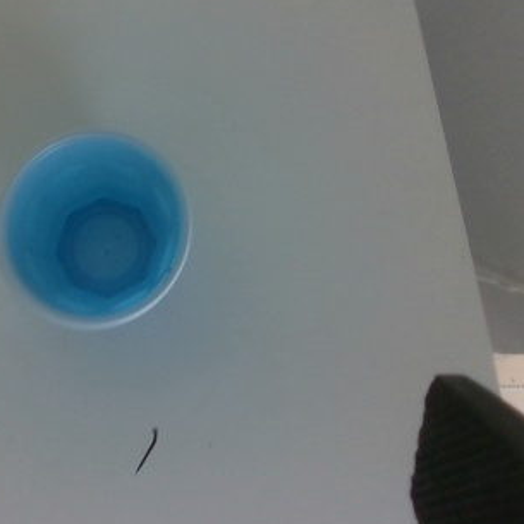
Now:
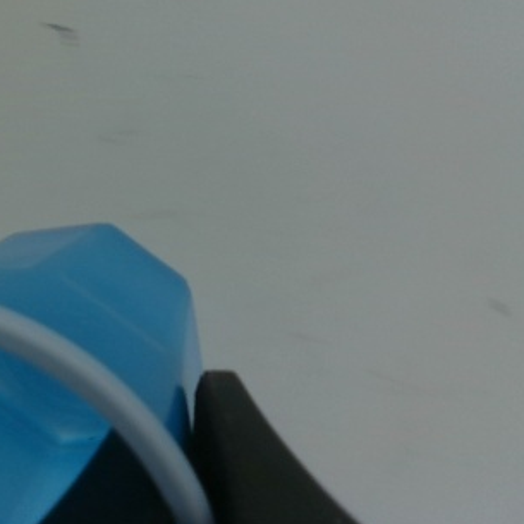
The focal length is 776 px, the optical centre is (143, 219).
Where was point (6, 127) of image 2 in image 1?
out of view
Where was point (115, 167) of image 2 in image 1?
out of view
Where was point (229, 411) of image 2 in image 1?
on the gripper
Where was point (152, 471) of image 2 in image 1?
on the gripper
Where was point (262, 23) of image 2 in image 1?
out of view
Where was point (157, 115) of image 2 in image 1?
out of view
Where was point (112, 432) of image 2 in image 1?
on the gripper
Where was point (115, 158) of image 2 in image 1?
out of view
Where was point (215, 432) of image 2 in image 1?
on the gripper
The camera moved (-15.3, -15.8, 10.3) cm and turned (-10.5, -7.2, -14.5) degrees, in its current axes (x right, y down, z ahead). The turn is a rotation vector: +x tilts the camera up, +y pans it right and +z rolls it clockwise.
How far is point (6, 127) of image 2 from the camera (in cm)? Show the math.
Same point in image 1: out of view, so can't triangulate
Depth ≈ 27.6 cm
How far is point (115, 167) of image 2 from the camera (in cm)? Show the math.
Same point in image 1: out of view, so can't triangulate
Depth ≈ 28.1 cm
